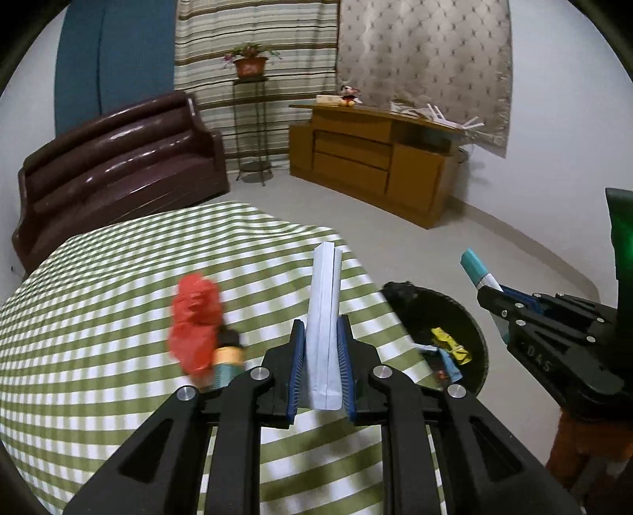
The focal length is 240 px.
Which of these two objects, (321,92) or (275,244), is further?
(321,92)

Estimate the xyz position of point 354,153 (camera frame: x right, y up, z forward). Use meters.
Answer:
(0.241, 0.782, 1.542)

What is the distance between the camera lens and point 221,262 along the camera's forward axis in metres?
0.267

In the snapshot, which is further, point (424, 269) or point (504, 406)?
point (424, 269)

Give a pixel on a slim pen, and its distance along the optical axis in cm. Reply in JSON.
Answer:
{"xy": [477, 269], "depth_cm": 17.2}

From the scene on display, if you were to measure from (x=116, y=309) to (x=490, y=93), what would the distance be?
203.1cm

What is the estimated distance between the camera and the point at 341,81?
5.850 ft

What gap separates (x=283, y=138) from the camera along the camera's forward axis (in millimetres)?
2027

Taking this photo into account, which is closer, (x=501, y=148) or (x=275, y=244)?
(x=275, y=244)

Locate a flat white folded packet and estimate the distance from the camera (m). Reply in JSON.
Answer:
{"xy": [325, 313], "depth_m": 0.122}

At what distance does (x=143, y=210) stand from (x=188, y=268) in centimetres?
156.7

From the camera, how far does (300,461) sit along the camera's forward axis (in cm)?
12.2

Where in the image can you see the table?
(99, 317)

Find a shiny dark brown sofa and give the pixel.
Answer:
(119, 166)

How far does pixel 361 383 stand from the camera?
0.241 ft

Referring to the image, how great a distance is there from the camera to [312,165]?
6.119ft

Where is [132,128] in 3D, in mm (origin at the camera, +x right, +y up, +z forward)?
(-1580, 1167, 1337)

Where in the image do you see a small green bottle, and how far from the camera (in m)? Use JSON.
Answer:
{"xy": [226, 367], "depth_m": 0.152}

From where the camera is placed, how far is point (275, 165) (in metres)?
2.150

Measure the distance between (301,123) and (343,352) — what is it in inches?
85.86

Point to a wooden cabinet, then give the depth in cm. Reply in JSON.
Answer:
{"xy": [376, 163], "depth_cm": 146.6}

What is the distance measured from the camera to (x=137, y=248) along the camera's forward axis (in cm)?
32.1

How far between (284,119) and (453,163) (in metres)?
1.500
